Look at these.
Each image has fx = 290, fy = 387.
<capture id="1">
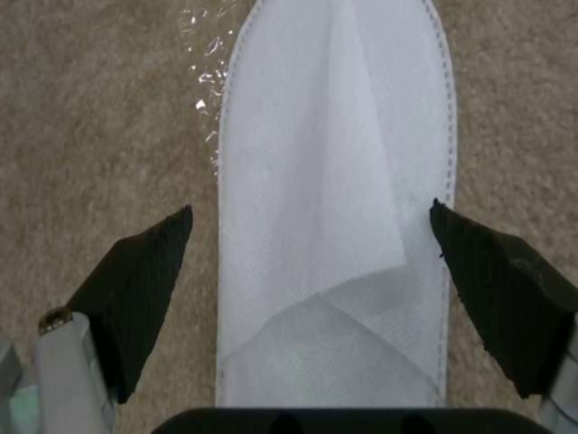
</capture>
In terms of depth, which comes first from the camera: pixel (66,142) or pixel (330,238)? pixel (330,238)
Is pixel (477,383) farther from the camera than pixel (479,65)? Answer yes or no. No
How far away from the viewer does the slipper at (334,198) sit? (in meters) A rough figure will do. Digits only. 0.13
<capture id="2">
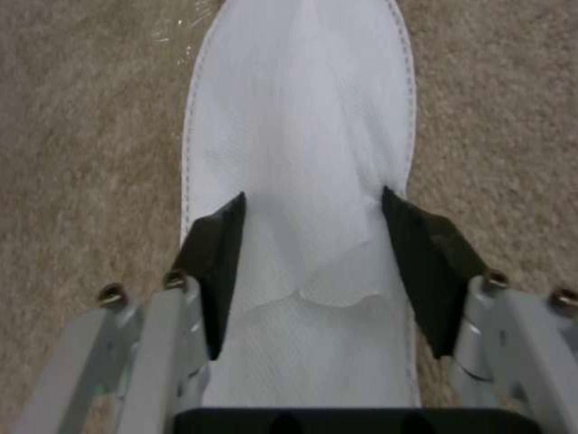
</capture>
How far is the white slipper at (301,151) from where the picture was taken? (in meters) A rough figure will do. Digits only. 0.14
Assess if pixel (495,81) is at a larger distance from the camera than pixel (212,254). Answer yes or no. Yes
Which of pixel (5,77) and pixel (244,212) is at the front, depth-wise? pixel (244,212)
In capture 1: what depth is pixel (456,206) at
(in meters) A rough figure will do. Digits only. 0.13
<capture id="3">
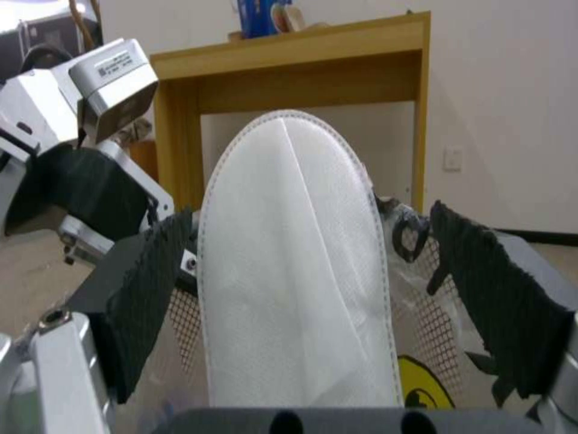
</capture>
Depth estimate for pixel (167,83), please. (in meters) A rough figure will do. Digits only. 1.38
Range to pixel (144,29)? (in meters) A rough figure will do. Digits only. 1.80
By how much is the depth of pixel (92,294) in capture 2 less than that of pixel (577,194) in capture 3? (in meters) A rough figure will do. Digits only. 1.20
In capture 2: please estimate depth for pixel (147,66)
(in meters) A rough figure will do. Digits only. 0.18
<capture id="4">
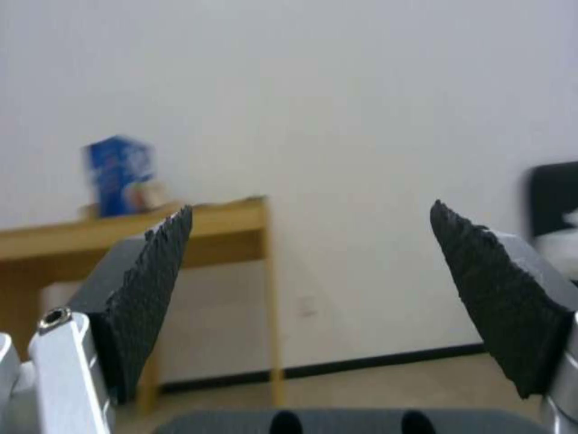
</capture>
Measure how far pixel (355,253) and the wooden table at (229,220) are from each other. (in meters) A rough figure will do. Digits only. 0.79
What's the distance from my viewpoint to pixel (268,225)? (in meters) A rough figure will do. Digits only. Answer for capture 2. 0.14
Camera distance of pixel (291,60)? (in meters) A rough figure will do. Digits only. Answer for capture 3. 1.30
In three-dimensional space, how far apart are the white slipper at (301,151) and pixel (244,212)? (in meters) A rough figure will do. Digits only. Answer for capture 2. 0.03
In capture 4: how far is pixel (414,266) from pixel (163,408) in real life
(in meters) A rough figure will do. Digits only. 1.54
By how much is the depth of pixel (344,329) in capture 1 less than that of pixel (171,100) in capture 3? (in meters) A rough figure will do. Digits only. 1.30
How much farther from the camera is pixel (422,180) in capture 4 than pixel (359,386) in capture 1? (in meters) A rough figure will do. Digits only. 1.65
